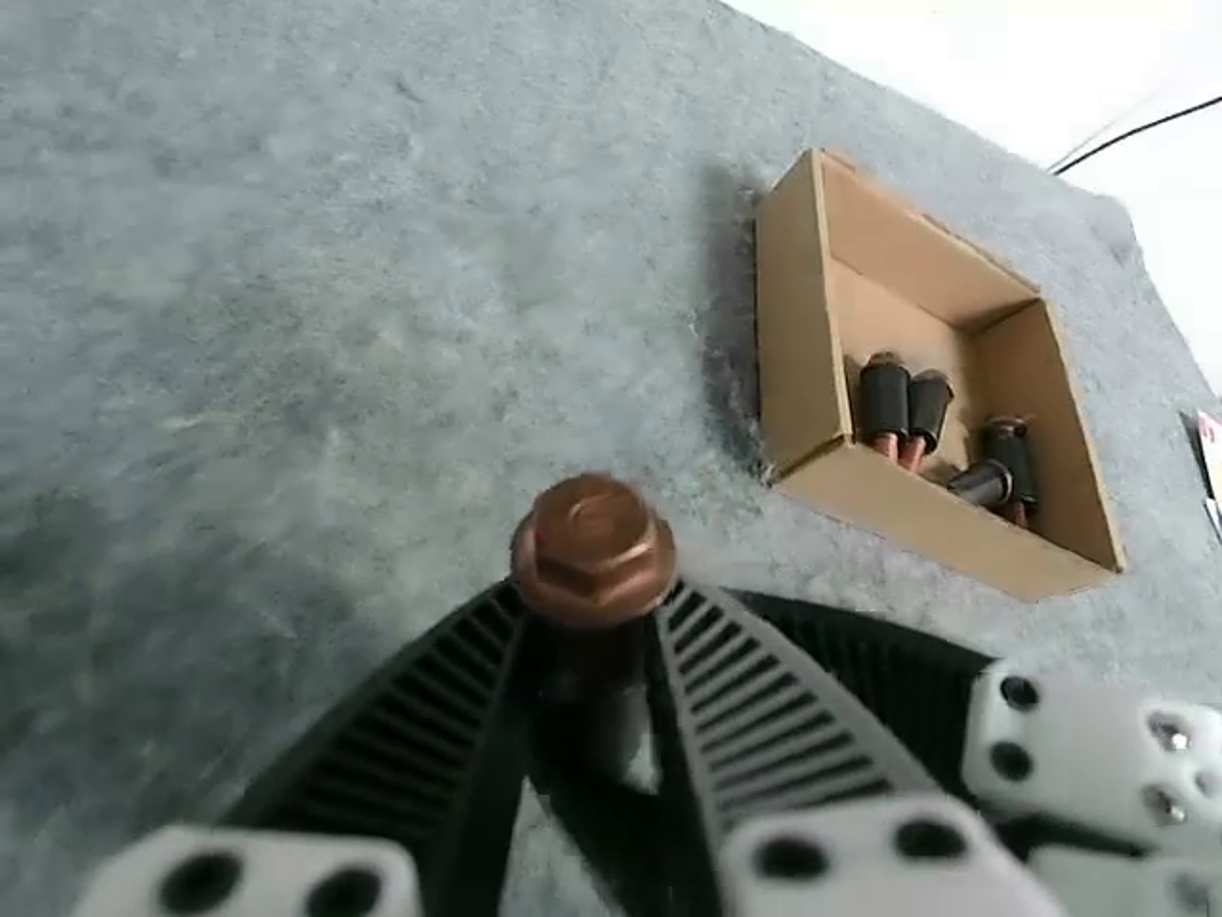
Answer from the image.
<question>Please work out how wide the bolt is. Tell me briefly.</question>
<answer>Maybe 2.2 centimeters.</answer>
<question>How far off is the dark sleeve seen at (590, 698) from the bolt seen at (590, 551)? Tell me briefly.</question>
<answer>About 2.4 centimeters.</answer>
